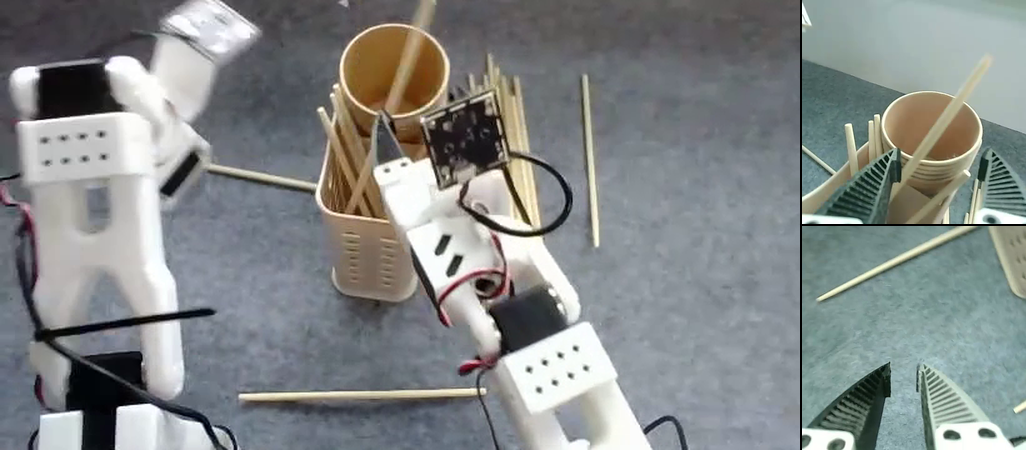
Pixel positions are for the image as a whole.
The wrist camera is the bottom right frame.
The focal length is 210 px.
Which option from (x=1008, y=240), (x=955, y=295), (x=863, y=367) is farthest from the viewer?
(x=863, y=367)

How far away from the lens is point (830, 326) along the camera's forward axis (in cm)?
25.6

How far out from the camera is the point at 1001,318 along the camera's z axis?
22.9 centimetres

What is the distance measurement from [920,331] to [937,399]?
5.96 inches

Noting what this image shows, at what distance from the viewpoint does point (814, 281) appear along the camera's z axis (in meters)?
0.244

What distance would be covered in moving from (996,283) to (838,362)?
0.206 meters

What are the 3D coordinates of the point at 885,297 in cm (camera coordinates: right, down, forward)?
(-3.2, -4.6, 23.8)

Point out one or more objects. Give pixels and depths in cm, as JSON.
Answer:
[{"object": "counter", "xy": [823, 348], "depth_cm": 26.4}, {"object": "loose chopstick", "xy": [898, 261], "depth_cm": 22.7}]

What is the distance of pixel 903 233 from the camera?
0.221m

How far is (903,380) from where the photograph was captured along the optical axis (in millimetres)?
260

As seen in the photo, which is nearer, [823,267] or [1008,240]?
[1008,240]

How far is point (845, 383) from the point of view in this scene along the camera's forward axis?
274mm

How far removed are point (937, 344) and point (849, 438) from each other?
0.598ft

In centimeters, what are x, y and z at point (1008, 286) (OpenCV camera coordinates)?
(9.6, -5.2, 22.1)

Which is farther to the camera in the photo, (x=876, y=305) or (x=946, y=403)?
(x=876, y=305)

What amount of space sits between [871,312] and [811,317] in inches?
3.04

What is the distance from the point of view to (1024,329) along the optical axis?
0.749 ft

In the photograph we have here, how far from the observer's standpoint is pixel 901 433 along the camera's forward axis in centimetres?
28.0
